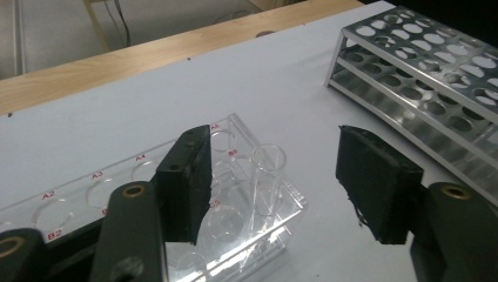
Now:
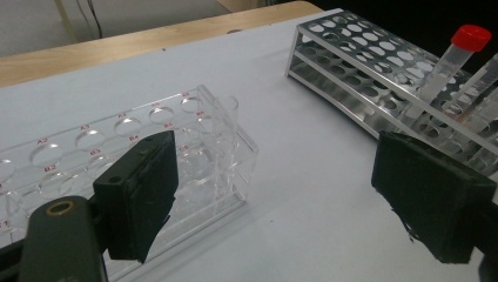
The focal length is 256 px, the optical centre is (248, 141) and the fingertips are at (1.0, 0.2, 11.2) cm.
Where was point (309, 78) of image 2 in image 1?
[351, 86]
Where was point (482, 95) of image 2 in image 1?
out of view
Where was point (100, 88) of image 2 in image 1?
[122, 107]
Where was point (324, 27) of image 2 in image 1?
[376, 30]
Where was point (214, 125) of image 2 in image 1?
[250, 168]
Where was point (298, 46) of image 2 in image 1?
[342, 52]
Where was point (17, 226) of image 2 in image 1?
out of view
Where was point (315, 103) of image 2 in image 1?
[361, 118]
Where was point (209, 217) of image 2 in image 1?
[245, 270]
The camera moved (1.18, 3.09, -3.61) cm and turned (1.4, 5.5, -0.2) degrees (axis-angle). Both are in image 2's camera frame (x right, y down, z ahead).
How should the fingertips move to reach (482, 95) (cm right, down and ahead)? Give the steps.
Same point in image 1: out of view, so can't triangulate
Depth ≈ 24.3 cm
Right of the camera ≈ 22.4 cm
Down from the camera ≈ -4.4 cm
Offset = (right, down, depth) − fingertips = (22.4, -4.4, 24.3) − (1.0, 0.2, 11.2) = (21.4, -4.6, 13.1) cm
Would closing now pinch that exact spot? no
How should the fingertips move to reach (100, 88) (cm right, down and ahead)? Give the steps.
Same point in image 1: (122, 107)
Lens distortion: small
Corrected for the turn = (122, 107) rotated by (-1.4, -5.5, 0.2) degrees = (90, 111)
Parallax in y = 111 − 88 = 23 px
Pixels from centre = 111 − 141 = -30 px
Depth = (focal length × move down − pixels from centre × move ahead) ÷ parallax = (256 × 3.09 − (-30) × (-3.61)) ÷ 23 = (791.04 − 108.3) ÷ 23 = 682.74 ÷ 23 = 29.7 cm
Right of the camera ≈ -17.4 cm
Down from the camera ≈ -6.1 cm
Offset = (right, down, depth) − fingertips = (-17.4, -6.1, 29.7) − (1.0, 0.2, 11.2) = (-18.4, -6.3, 18.5) cm
Would closing now pinch that exact spot? no
